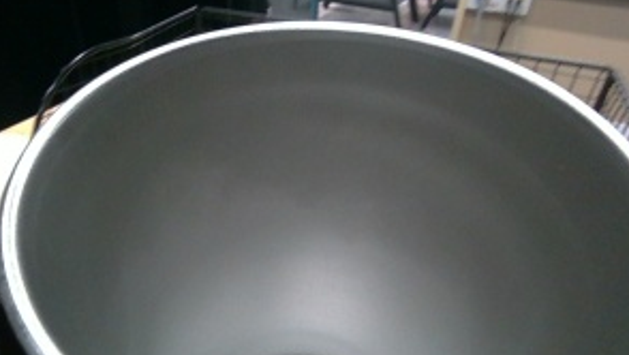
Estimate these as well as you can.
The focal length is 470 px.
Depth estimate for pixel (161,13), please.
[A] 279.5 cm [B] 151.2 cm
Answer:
B
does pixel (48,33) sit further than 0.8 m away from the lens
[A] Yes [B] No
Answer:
A
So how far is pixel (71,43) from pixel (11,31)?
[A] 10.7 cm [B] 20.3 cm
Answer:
B
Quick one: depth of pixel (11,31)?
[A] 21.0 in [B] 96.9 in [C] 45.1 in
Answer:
C
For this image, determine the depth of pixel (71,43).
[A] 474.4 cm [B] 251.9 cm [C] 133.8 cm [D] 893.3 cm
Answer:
C
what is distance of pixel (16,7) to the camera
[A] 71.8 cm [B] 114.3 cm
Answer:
B
